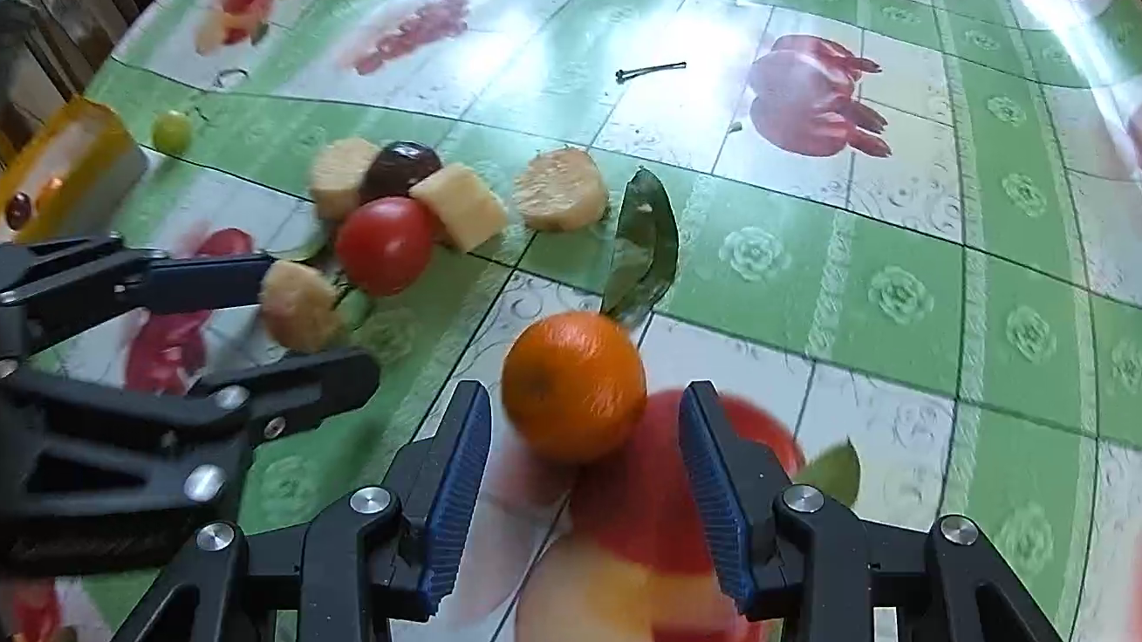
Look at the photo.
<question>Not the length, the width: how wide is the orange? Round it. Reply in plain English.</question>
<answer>The true width of the orange is 3 centimeters.</answer>
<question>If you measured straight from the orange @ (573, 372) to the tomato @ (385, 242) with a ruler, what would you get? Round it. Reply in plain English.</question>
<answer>The Euclidean distance from the orange @ (573, 372) to the tomato @ (385, 242) measures 8 centimeters.</answer>
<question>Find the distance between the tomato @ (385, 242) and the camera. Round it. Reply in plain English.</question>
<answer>From the viewpoint of this photo, the tomato @ (385, 242) is 16 centimeters away.</answer>
